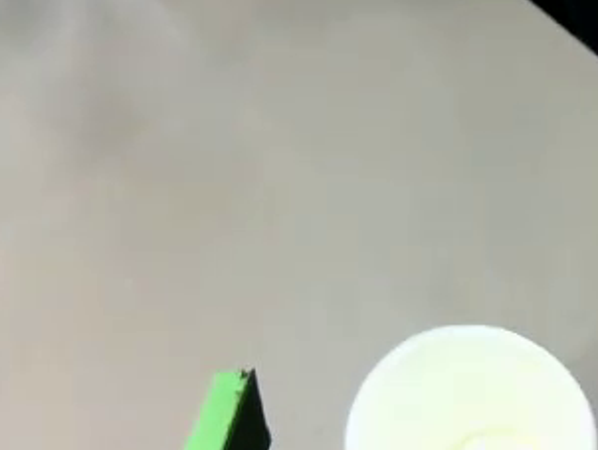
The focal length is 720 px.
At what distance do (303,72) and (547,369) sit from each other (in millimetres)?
353

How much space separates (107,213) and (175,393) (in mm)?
159

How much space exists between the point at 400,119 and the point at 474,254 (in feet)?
0.387

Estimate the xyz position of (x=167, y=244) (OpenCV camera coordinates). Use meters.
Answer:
(-0.096, 0.015, 0.522)

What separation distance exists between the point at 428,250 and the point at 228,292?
0.138 meters

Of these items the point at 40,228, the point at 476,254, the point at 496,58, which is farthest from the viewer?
the point at 40,228

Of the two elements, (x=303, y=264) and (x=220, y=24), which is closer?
(x=303, y=264)

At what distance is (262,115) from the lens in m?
0.545

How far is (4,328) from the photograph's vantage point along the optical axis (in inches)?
21.16

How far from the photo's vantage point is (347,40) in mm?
553

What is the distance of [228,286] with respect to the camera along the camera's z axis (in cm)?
49.2

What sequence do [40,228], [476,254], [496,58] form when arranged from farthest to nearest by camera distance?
1. [40,228]
2. [496,58]
3. [476,254]

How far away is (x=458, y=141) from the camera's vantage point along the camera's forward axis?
48.6cm

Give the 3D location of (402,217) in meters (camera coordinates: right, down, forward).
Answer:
(0.068, -0.005, 0.474)

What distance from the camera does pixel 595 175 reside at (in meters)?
0.445

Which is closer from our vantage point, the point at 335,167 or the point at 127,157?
the point at 335,167

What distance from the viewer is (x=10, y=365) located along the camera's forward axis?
522 millimetres

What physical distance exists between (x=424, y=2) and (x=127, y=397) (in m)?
0.370

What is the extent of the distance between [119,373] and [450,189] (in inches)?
10.24

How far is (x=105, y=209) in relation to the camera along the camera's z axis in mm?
554

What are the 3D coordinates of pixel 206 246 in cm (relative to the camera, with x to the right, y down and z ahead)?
(-6.6, 1.6, 51.1)

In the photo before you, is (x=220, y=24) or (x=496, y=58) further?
(x=220, y=24)

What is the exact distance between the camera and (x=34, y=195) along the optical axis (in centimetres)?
58.5
